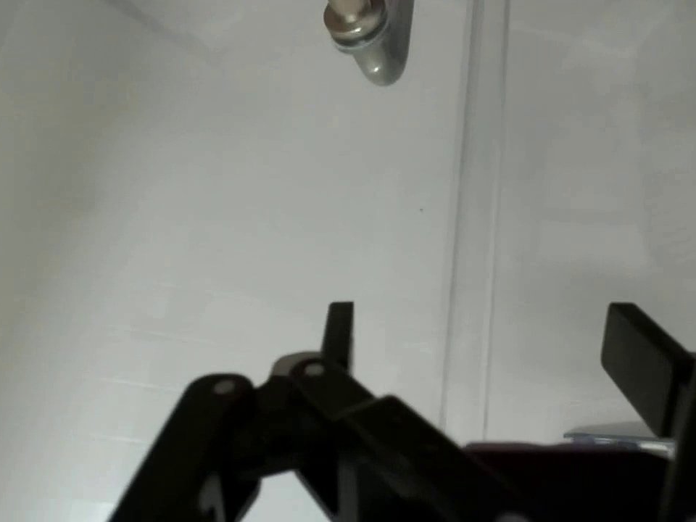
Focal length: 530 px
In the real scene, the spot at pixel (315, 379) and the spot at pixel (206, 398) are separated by 23 mm, point to point.
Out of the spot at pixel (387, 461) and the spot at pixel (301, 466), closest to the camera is the spot at pixel (387, 461).
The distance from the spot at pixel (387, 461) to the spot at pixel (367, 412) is 13 mm.
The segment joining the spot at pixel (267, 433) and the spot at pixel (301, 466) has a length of 12 mm.
